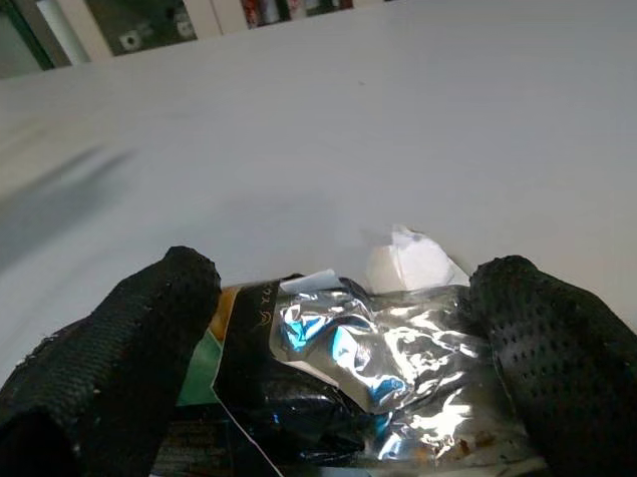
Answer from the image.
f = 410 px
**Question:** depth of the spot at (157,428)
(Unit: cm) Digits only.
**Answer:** 7

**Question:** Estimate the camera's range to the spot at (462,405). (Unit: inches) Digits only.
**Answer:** 3

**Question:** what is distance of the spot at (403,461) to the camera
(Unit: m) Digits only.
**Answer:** 0.09

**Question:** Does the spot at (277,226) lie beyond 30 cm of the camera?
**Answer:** no

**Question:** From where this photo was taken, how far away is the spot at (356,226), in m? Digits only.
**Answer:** 0.16

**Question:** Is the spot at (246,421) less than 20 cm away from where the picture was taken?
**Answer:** yes

